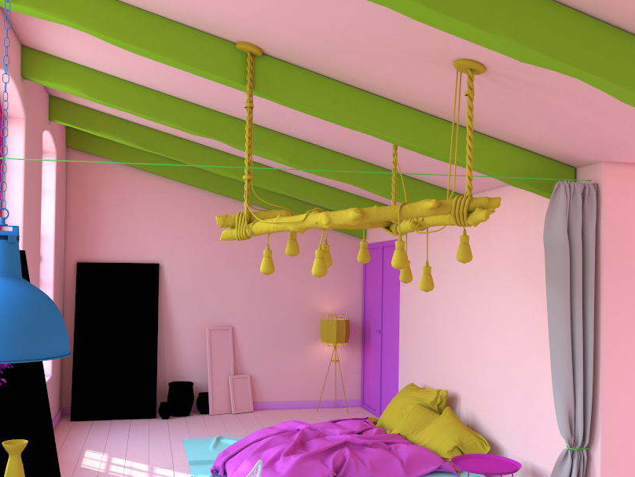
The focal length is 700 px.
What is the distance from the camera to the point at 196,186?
1047 centimetres

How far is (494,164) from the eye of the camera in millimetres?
5405

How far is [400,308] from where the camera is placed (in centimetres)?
938

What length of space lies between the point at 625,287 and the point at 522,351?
4.29 feet

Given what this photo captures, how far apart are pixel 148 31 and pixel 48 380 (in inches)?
212

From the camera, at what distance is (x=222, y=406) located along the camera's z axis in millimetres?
10188

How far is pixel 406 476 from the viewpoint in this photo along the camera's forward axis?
629 centimetres

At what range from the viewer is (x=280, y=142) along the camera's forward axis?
23.2 ft

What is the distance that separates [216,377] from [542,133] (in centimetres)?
666

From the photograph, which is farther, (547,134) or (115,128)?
(115,128)

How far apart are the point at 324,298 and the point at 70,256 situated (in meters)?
3.83

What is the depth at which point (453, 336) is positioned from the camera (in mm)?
7719

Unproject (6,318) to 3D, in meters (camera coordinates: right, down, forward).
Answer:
(-1.13, 0.29, 2.53)

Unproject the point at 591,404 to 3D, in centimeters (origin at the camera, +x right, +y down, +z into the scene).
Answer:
(206, 125, 516)

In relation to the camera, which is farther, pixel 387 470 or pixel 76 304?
pixel 76 304

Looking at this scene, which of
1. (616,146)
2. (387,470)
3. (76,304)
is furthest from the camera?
(76,304)

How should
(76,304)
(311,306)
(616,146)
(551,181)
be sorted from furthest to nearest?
(311,306), (76,304), (551,181), (616,146)

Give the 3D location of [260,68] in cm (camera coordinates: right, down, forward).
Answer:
(-40, -121, 501)

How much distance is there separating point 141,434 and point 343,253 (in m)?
4.11

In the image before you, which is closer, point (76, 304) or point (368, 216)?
point (368, 216)

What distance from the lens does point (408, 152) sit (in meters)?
6.49

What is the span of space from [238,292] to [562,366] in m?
6.17

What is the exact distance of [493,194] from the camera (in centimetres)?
694
